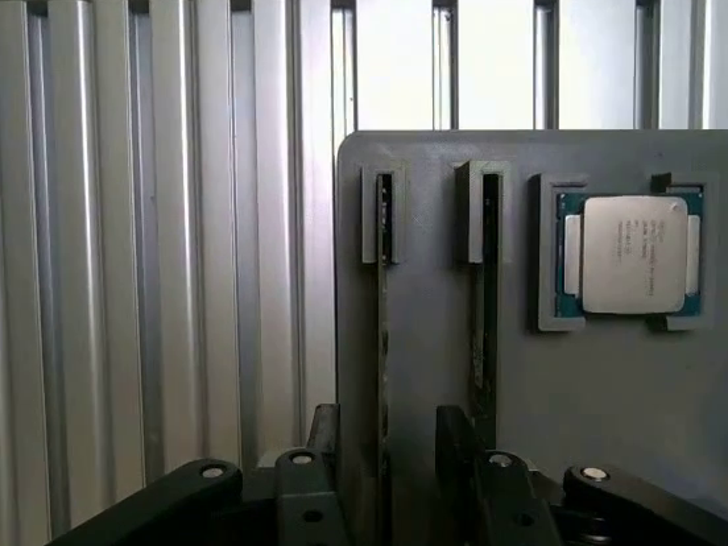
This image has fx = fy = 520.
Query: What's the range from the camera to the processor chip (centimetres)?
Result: 18.4 cm.
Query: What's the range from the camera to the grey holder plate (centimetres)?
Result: 20.1 cm.
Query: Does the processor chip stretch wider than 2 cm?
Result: Yes.
